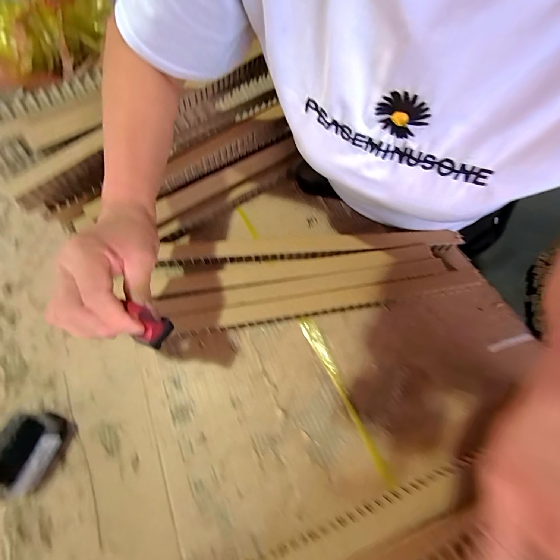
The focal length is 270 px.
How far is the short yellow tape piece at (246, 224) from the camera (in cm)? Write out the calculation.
Opposite edges: (237, 206), (256, 238)
Actual span ~ 6.3 cm
Span in pixels = sqrt((256 - 237)**2 + (238 - 206)**2) = 37 px
Depth = focal length * actual span / span in pixels = 270 * 6.3 / 37 = 46.0 cm
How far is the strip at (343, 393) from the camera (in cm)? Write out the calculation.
Opposite edges: (303, 318), (393, 484)
Actual span ~ 24.7 cm
Span in pixels = sqrt((393 - 303)**2 + (484 - 318)**2) = 189 px
Depth = focal length * actual span / span in pixels = 270 * 24.7 / 189 = 35.3 cm
